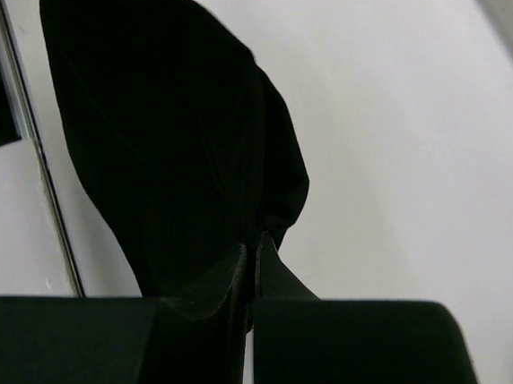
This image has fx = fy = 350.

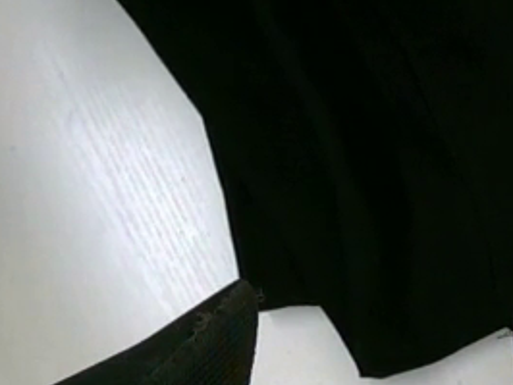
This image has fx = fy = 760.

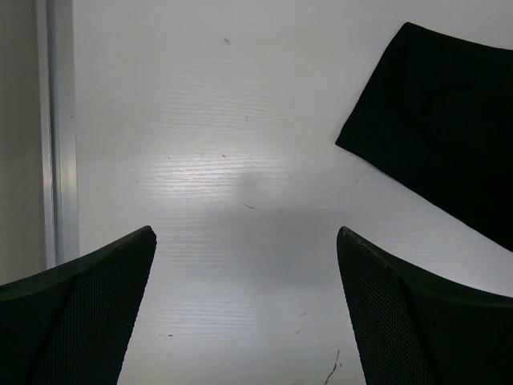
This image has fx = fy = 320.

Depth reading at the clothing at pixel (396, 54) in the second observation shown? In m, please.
Approx. 0.292 metres
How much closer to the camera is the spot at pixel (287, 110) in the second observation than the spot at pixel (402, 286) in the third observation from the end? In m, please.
0.144 metres
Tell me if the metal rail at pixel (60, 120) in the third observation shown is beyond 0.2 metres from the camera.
Yes
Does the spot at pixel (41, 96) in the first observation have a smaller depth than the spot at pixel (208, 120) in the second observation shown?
No
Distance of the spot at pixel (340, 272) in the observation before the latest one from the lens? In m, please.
Approx. 0.300 metres
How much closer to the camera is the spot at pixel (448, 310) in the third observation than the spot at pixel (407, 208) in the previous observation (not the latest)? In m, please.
0.232 metres
